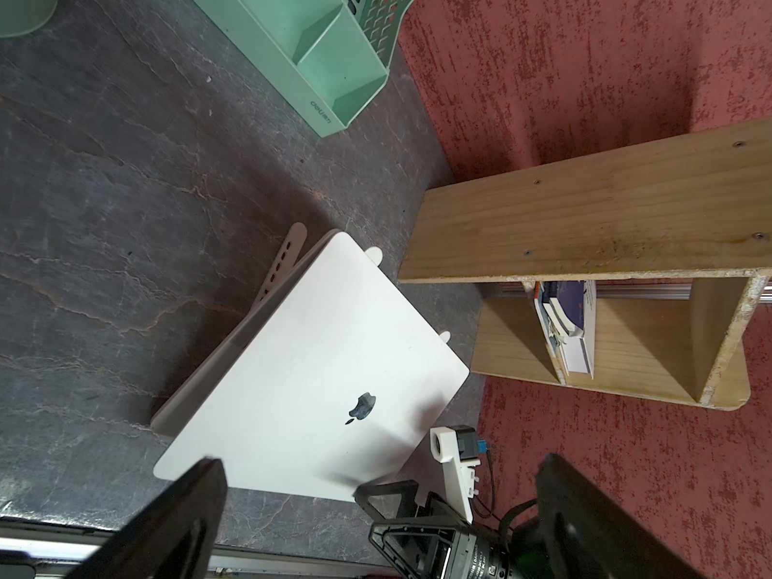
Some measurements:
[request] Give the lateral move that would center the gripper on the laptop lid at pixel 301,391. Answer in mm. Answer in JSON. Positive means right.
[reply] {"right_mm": -69}
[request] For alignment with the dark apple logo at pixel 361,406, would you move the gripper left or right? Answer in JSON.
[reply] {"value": "left"}
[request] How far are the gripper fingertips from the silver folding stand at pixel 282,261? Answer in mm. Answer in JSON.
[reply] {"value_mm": 304}
